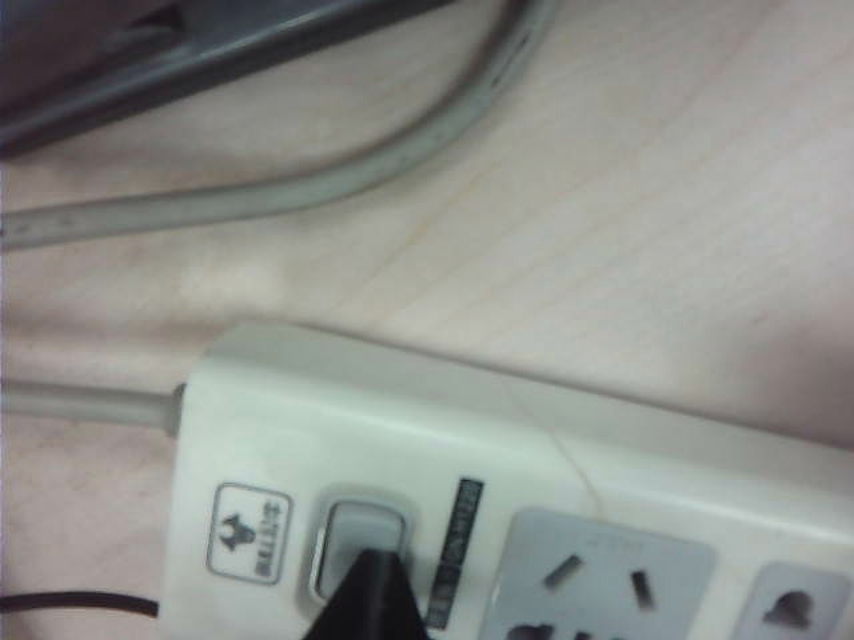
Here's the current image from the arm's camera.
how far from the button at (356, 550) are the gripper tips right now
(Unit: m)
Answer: 0.004 m
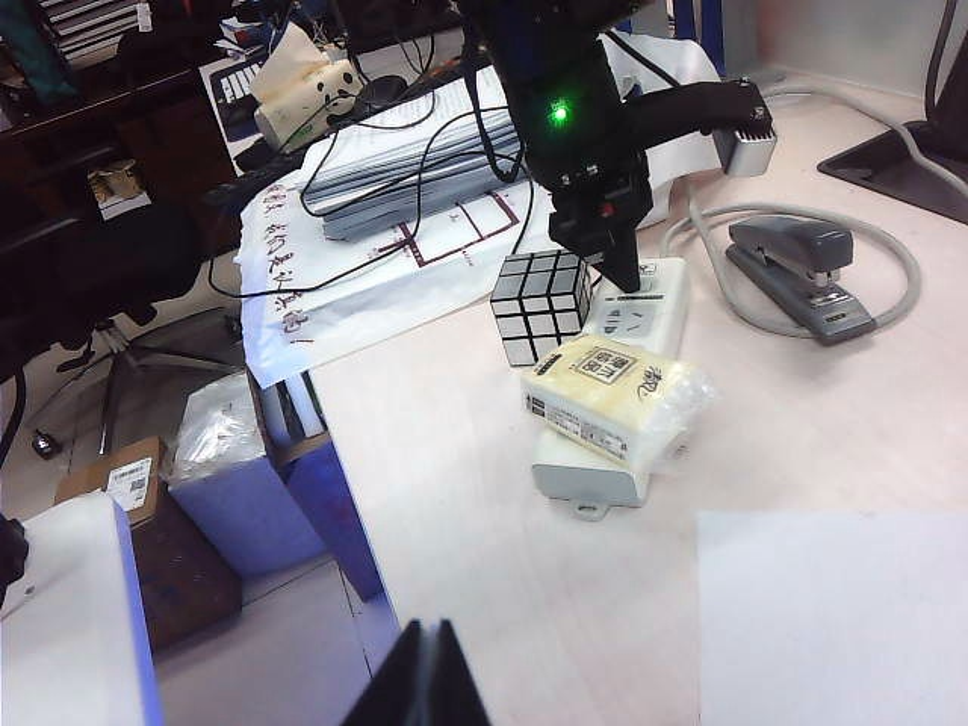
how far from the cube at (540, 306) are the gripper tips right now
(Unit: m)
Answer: 0.357 m
